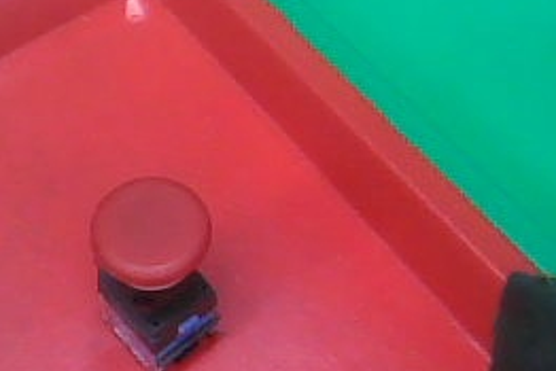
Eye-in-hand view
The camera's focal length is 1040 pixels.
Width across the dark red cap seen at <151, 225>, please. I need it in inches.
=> About 1.4 in across.
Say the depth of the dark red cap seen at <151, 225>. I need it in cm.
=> It's 32.0 cm away.
